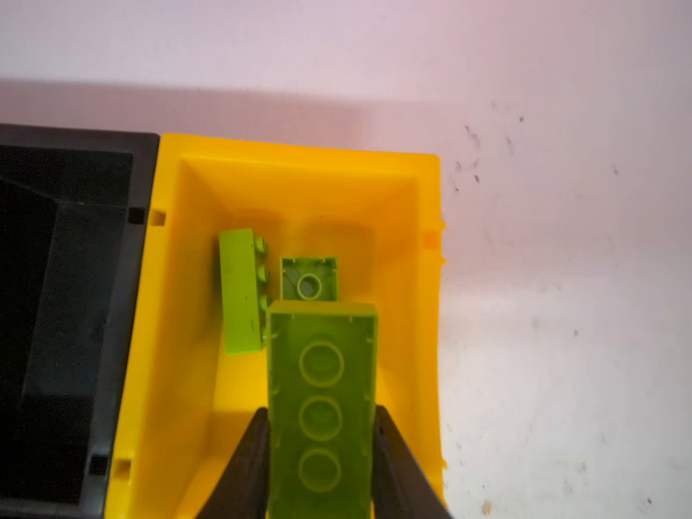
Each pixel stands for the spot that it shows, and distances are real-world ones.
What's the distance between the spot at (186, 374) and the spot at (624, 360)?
0.270 m
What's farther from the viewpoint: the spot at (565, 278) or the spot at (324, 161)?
The spot at (565, 278)
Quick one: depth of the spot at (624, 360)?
0.208 m
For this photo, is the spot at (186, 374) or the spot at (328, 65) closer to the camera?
The spot at (186, 374)
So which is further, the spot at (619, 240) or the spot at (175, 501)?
The spot at (619, 240)
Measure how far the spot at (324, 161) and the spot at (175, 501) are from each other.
0.166 m
